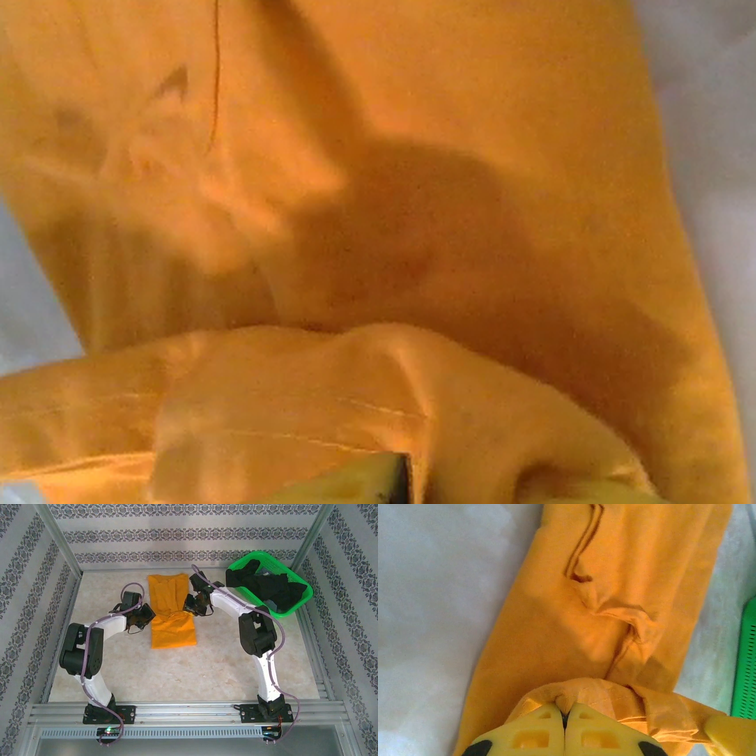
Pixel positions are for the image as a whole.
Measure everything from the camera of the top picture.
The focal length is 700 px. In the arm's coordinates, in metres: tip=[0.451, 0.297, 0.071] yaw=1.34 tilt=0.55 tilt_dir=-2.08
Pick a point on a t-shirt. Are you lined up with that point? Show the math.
T-shirt: at (397, 21)
Where the gripper would land: (573, 353)
Offset right in the image ≈ -0.031 m
Offset up in the image ≈ 0.059 m
Image right, in the arm's axes = (cos(yaw), sin(yaw)) = (cos(1.34), sin(1.34)) = (0.229, 0.973)
Image up, in the arm's axes = (-sin(yaw), cos(yaw)) = (-0.973, 0.229)
Move = offset right × image right + offset up × image up = -0.031 × (0.229, 0.973) + 0.059 × (-0.973, 0.229) = (-0.065, -0.017) m
Target = tip + move = (0.451, 0.297) + (-0.065, -0.017) = (0.386, 0.280) m
Distance to move = √((-0.065)² + (-0.017)²) = 0.067 m
Lined up (within 0.02 m)? 0.067 ≥ 0.02, so no
